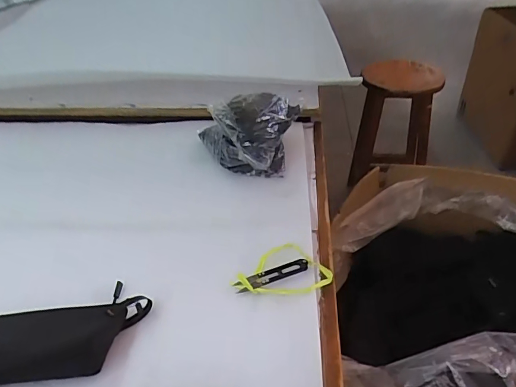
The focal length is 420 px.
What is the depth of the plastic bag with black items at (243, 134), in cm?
74.5
